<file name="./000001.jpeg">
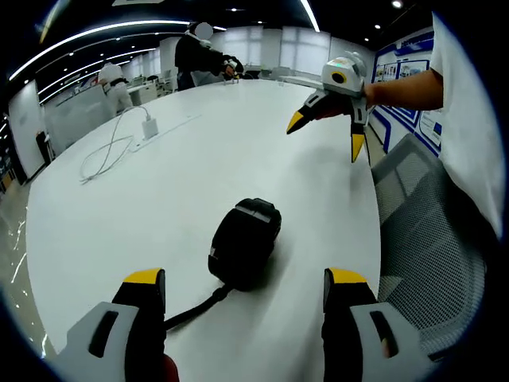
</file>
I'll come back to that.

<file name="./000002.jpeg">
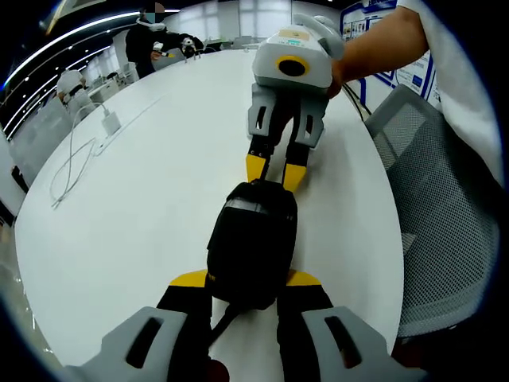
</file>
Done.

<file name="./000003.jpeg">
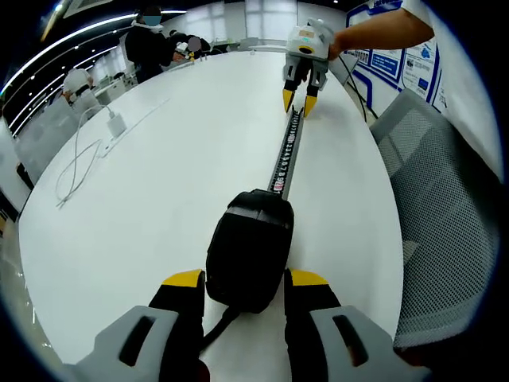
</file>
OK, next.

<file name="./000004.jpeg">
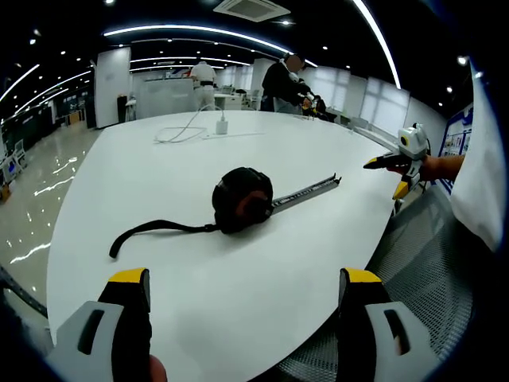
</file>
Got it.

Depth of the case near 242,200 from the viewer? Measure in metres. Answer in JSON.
{"estimate_m": 0.204}
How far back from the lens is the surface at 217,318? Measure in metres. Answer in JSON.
{"estimate_m": 0.136}
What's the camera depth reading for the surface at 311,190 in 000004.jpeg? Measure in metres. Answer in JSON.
{"estimate_m": 0.346}
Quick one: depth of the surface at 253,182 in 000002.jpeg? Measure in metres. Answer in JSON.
{"estimate_m": 0.098}
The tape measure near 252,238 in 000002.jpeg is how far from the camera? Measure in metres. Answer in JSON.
{"estimate_m": 0.074}
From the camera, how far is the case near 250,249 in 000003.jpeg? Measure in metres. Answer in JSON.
{"estimate_m": 0.080}
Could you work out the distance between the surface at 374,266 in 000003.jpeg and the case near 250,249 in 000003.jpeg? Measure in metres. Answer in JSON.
{"estimate_m": 0.159}
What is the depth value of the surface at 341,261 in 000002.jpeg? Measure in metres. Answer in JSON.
{"estimate_m": 0.143}
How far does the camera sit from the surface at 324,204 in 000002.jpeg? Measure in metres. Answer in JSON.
{"estimate_m": 0.185}
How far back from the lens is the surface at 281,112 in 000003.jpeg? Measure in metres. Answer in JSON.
{"estimate_m": 0.328}
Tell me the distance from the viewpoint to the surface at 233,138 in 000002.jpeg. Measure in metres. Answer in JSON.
{"estimate_m": 0.259}
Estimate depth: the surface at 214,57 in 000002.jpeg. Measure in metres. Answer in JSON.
{"estimate_m": 0.914}
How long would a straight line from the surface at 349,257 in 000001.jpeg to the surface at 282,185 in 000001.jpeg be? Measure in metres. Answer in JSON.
{"estimate_m": 0.166}
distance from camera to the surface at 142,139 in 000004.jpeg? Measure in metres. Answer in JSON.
{"estimate_m": 0.518}
